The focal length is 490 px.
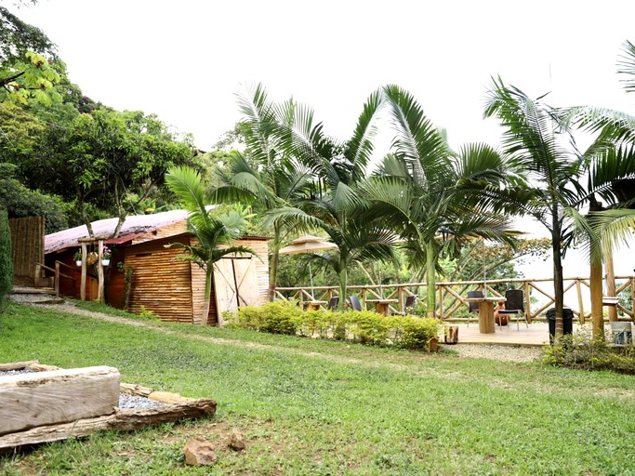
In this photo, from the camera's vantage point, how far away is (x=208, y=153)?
25023 mm

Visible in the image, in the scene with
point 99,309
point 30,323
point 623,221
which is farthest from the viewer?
point 99,309

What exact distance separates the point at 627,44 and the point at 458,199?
3917mm

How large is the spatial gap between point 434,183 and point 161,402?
7374mm

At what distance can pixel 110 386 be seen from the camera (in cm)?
363

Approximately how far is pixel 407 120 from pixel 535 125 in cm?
302

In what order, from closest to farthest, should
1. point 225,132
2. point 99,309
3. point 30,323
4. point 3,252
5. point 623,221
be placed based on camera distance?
point 623,221 → point 3,252 → point 30,323 → point 99,309 → point 225,132

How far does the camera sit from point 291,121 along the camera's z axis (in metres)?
11.5

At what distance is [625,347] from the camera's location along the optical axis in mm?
7202

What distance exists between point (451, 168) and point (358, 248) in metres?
2.83

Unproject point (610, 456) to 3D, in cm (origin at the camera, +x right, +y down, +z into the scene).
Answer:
(204, 151, 333)

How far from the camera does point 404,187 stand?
1002cm

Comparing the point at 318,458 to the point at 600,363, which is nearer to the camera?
the point at 318,458

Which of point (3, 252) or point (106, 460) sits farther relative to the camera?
point (3, 252)

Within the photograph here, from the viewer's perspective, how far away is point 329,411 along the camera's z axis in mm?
4405

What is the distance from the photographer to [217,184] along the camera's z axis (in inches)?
478

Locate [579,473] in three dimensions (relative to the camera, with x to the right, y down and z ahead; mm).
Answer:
(1668, 1498, 3054)

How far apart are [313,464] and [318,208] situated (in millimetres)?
8523

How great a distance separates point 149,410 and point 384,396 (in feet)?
8.16

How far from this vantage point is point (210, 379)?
5.87m

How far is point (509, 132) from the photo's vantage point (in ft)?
26.0

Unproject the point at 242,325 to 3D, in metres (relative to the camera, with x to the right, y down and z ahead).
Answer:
(-1.86, 2.17, 12.12)

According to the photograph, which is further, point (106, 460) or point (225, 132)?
point (225, 132)
